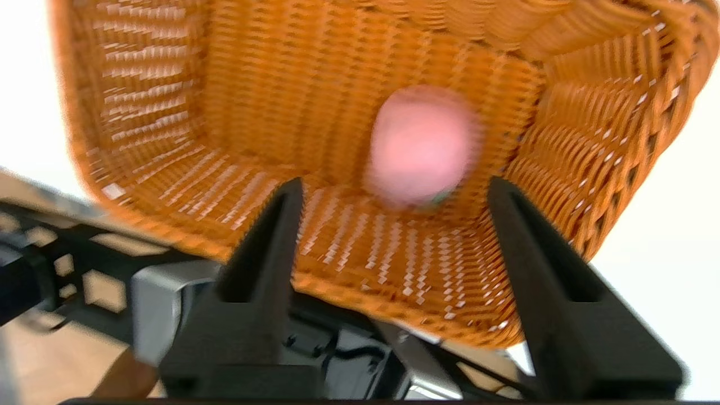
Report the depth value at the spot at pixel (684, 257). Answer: 10.4 inches or so.
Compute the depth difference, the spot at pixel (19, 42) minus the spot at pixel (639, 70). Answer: I'd say 6.1 inches.
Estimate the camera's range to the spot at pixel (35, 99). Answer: Approximately 13.4 inches.
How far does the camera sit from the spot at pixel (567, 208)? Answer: Estimated at 7.6 inches.
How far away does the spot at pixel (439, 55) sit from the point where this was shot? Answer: Looks like 10.0 inches.
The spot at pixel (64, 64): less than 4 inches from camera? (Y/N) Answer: N
